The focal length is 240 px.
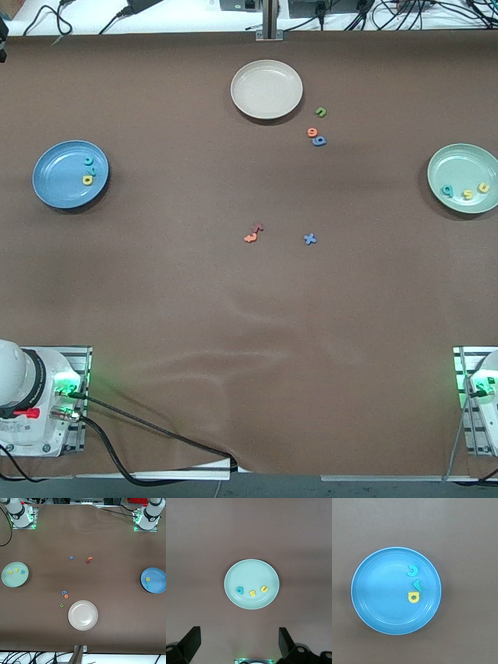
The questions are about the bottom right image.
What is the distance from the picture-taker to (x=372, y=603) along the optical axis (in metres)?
0.54

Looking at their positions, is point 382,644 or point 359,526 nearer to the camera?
point 359,526

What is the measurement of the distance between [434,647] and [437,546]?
240 millimetres

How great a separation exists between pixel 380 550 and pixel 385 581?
0.239 feet

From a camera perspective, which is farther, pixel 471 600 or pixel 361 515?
pixel 471 600

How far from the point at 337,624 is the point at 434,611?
0.23m

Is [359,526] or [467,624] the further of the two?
[467,624]

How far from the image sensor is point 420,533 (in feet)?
1.72

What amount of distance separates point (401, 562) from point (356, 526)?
125mm

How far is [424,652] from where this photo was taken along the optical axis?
1.880ft

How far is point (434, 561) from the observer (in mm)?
537

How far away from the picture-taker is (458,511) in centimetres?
52.4

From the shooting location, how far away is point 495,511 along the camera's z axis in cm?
53.1

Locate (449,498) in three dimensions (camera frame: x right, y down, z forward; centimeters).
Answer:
(7.1, -16.9, 51.8)

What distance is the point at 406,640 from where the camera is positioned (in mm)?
564

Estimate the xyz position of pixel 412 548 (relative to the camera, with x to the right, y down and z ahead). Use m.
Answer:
(-0.007, -0.070, 0.528)

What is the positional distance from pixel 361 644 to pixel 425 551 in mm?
264

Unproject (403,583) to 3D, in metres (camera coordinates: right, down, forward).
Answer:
(-0.028, 0.005, 0.534)

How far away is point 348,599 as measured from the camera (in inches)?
21.05

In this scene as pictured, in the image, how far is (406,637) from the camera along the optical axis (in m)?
0.56

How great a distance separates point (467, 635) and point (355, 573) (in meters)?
0.30
